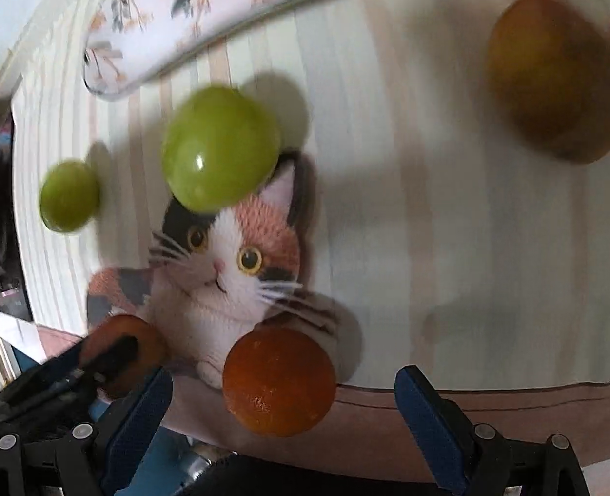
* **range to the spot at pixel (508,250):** 11.7 cm.
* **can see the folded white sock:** False.
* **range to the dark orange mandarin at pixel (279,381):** 11.7 cm.
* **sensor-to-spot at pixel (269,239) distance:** 16.1 cm.
